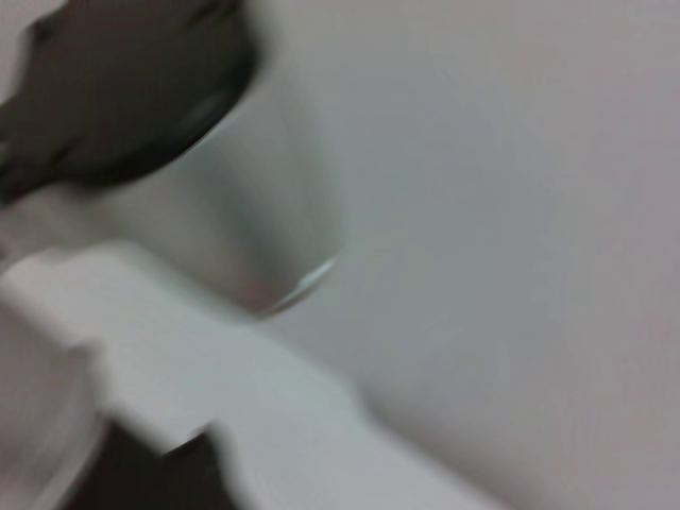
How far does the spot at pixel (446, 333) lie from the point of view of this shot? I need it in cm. 48.9
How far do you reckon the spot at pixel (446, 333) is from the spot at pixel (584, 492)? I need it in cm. 15.0
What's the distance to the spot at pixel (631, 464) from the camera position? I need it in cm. 44.1
